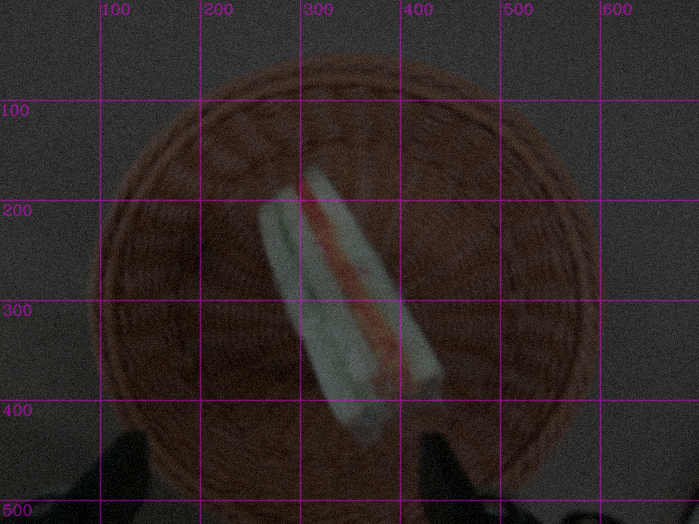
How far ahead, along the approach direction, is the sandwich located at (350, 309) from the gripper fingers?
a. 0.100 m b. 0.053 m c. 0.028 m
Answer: b
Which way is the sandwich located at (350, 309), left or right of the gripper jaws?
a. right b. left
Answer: a
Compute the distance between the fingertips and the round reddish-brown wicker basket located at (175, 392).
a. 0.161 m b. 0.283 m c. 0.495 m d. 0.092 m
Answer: a
